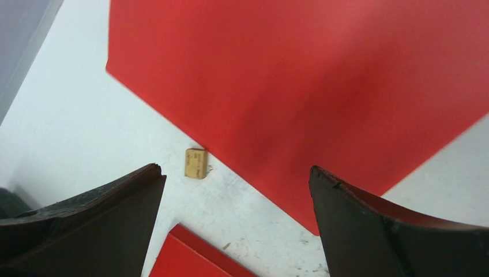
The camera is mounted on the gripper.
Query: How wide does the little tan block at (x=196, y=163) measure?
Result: about 24 mm
